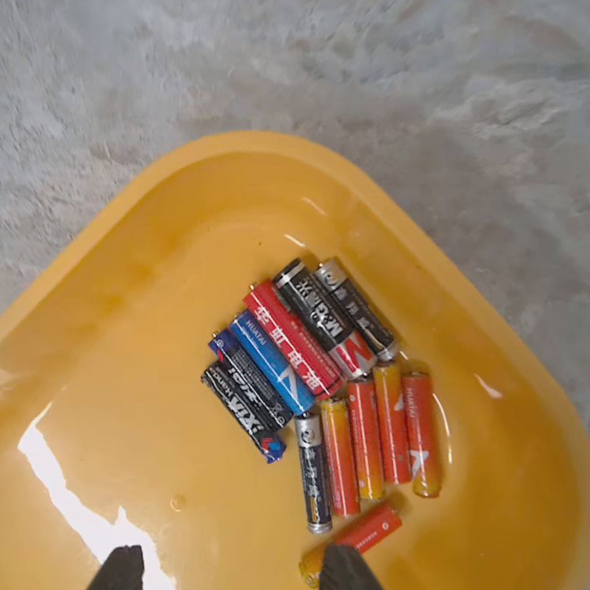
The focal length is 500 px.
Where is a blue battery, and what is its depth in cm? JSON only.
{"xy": [260, 347], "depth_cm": 19.7}
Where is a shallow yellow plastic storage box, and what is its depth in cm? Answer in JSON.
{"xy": [72, 449], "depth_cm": 21.4}
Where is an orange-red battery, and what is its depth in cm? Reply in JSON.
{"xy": [423, 452], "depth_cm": 19.2}
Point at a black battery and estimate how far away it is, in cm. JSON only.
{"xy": [309, 421], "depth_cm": 19.8}
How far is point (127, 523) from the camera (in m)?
0.212
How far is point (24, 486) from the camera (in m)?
0.216
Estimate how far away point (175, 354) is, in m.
0.211
